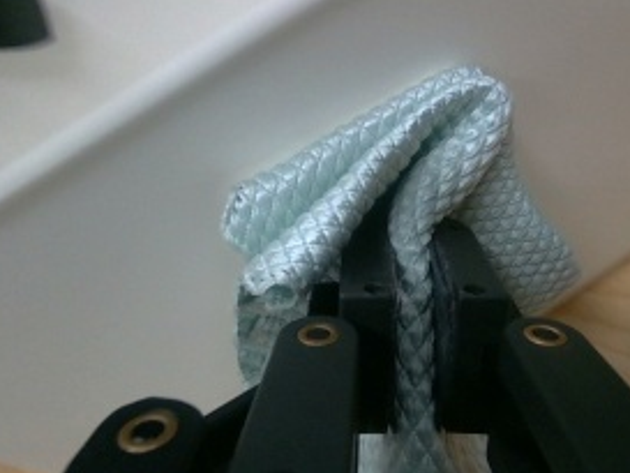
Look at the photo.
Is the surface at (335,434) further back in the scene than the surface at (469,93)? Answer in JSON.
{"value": false}
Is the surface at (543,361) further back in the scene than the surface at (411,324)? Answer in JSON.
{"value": false}
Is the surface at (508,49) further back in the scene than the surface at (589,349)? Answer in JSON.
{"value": true}
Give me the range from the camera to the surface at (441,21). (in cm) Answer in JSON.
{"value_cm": 8.6}
